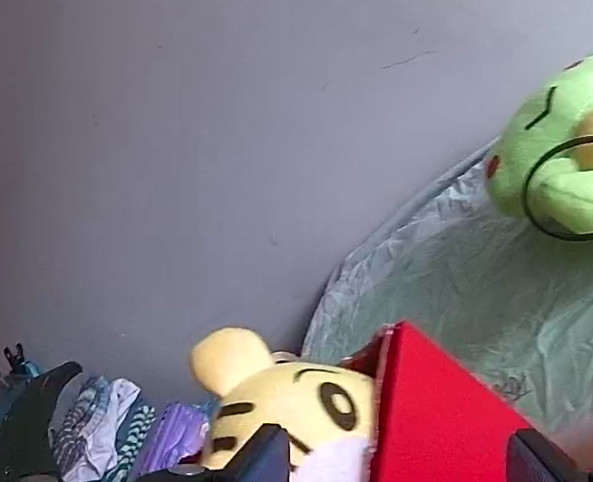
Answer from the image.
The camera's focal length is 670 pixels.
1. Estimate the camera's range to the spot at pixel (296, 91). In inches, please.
roughly 26.4 inches
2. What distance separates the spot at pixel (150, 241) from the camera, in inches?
roughly 33.7 inches
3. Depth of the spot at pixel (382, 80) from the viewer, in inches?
roughly 25.1 inches
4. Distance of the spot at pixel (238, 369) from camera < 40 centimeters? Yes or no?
yes
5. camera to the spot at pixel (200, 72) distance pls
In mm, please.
roughly 686 millimeters
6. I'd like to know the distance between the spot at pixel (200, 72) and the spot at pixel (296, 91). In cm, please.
roughly 10.5 centimeters
